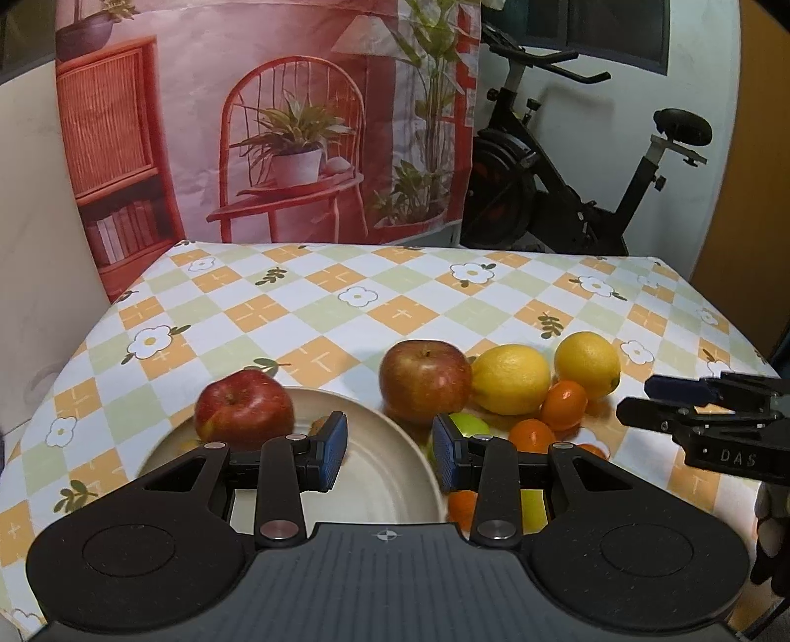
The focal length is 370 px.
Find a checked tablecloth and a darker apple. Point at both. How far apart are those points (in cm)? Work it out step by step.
Checked tablecloth: pixel (346, 306), depth ≈ 39.9 cm
Darker apple: pixel (426, 381), depth ≈ 24.1 cm
Difference across the image ≈ 9.2 cm
Depth difference = 39.9 − 24.1 = 15.8 cm
Total distance = √(difference across the image² + depth difference²) = √(9.2² + 15.8²) = 18.3 cm
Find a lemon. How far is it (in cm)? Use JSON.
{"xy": [511, 379], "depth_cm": 25.7}
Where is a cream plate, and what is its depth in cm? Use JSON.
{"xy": [395, 499], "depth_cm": 21.8}
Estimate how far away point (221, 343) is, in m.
0.344
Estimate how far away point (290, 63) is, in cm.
66.8
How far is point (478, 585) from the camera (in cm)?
4.5
